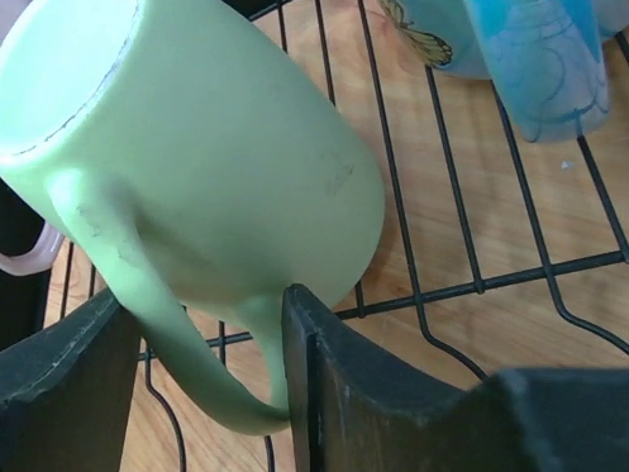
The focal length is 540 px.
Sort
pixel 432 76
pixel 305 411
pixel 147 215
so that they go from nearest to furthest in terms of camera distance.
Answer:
pixel 305 411, pixel 147 215, pixel 432 76

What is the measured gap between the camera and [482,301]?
0.184 meters

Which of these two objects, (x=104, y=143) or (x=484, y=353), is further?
(x=484, y=353)

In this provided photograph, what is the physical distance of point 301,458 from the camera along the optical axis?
0.104 m

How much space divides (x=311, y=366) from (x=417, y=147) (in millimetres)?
140

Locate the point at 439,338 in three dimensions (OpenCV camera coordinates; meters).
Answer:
(0.040, 0.033, 0.186)

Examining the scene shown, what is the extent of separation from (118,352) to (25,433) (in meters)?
0.049

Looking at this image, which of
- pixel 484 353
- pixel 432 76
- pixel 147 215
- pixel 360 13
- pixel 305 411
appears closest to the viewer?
pixel 305 411

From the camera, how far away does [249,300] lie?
0.144m

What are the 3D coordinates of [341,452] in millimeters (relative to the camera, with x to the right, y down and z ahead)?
(3, 28, 71)

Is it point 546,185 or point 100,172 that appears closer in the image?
point 100,172

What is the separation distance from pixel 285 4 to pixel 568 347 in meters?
0.208

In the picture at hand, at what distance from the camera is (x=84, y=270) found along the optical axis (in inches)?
10.95

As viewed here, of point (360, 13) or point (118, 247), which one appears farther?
point (360, 13)

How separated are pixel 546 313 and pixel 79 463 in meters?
0.141

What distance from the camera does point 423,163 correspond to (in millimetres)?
212

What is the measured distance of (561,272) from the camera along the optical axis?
0.581 ft

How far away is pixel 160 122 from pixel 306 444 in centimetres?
6.9

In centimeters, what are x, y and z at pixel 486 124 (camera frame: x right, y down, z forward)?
(6.1, -4.0, 20.6)

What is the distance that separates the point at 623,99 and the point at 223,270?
14.2cm

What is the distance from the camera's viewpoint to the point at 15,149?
10.6 centimetres

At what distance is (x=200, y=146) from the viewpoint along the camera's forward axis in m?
0.117

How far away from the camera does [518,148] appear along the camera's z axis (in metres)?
0.197
